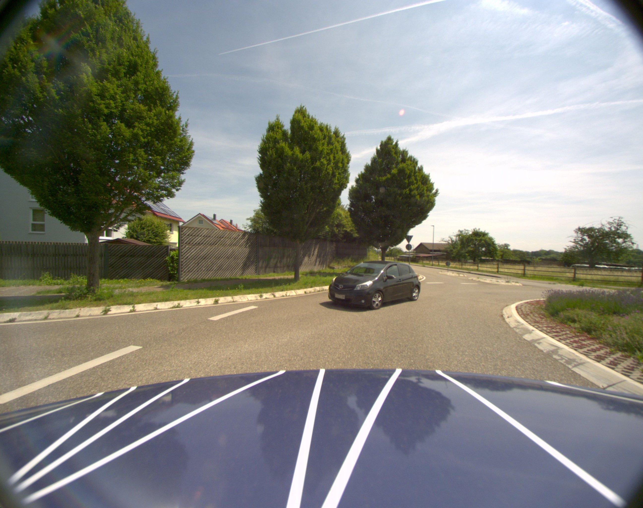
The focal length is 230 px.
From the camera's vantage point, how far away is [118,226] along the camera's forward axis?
7.35m

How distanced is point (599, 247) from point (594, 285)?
2437 centimetres

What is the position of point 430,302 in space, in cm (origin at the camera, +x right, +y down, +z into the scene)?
(428, 182, 893)

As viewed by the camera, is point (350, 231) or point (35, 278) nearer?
point (35, 278)

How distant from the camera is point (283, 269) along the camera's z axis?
17690mm

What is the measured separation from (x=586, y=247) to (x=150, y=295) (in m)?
51.8

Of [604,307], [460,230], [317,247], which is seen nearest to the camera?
[604,307]

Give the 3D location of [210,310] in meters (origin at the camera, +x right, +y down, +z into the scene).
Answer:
(-3.37, 1.63, 6.78)

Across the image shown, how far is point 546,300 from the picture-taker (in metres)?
6.78

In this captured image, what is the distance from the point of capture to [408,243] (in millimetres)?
20496

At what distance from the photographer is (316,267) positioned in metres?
21.5

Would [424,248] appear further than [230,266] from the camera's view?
Yes

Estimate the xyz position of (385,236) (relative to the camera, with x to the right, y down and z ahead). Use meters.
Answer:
(4.90, -1.57, 17.56)

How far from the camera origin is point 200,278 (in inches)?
485

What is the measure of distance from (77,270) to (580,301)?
20827mm

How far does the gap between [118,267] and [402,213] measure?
18261mm

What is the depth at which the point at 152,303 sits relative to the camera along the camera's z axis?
6760 millimetres

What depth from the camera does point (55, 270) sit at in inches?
476

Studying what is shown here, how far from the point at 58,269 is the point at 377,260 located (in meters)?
25.4

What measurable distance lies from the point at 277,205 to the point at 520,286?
1932cm

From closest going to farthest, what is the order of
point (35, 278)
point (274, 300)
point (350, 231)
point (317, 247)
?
point (274, 300), point (35, 278), point (317, 247), point (350, 231)

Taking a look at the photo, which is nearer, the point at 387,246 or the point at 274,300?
the point at 274,300

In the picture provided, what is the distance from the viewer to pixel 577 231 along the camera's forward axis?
33.6 metres
